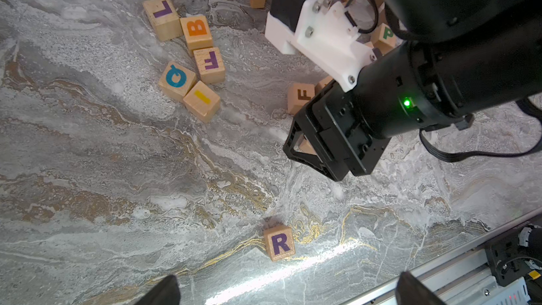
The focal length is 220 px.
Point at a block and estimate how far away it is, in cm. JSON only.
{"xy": [163, 15], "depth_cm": 25.1}
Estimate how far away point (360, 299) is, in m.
0.306
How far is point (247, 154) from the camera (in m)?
0.288
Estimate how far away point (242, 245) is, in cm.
27.2
